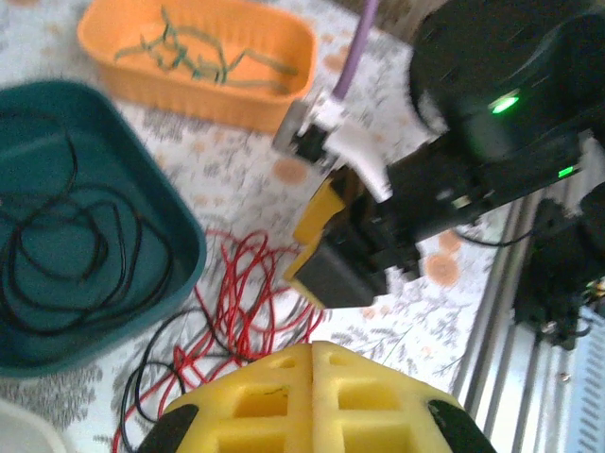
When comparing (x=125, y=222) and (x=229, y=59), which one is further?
(x=229, y=59)

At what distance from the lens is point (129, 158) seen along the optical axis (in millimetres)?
345

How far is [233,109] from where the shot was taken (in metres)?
0.396

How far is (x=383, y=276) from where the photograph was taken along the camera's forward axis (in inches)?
9.65

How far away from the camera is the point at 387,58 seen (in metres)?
0.570

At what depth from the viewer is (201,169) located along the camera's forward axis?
0.395 metres

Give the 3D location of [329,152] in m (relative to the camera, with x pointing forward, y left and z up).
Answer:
(0.217, -0.014, 0.044)

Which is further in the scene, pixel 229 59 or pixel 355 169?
pixel 229 59

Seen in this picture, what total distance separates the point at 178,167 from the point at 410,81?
0.287 metres

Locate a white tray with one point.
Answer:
[10, 429]

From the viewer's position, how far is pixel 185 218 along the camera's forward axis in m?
0.296

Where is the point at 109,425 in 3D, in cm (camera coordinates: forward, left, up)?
(26.9, 14.5, -14.7)

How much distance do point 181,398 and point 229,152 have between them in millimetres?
371

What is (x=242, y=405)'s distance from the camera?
0.239ft

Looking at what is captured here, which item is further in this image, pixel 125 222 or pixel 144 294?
pixel 125 222

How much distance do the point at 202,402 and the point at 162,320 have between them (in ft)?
0.894

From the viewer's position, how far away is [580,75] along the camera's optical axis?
0.491 feet

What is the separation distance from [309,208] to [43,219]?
0.786ft
